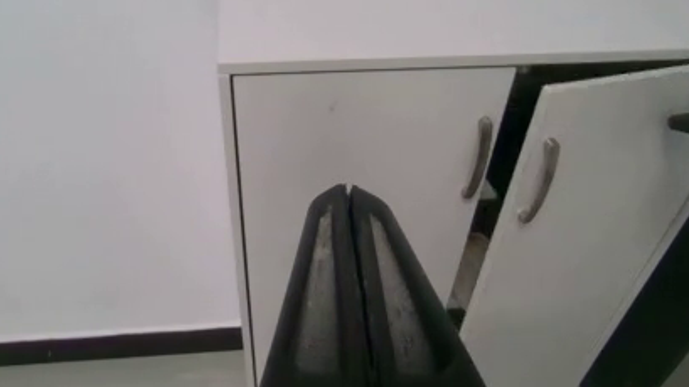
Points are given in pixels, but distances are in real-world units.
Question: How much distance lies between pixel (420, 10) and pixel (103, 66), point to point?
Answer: 0.371 meters

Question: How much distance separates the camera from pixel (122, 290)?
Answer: 0.860 meters

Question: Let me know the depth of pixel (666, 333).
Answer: 0.772 meters

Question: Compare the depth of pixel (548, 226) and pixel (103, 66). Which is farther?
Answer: Pixel (103, 66)

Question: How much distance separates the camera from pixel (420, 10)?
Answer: 0.479 meters

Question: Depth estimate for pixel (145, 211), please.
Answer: 0.767 meters

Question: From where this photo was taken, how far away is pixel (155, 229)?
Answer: 0.791 meters

